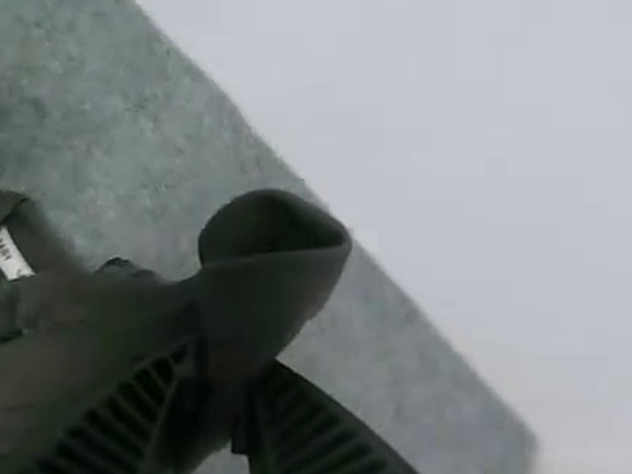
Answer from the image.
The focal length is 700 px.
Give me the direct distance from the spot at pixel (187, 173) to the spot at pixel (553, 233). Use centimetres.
21.6
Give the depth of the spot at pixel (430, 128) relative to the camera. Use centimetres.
39.4
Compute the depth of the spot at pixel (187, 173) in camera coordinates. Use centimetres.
39.3
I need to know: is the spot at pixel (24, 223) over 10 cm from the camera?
yes
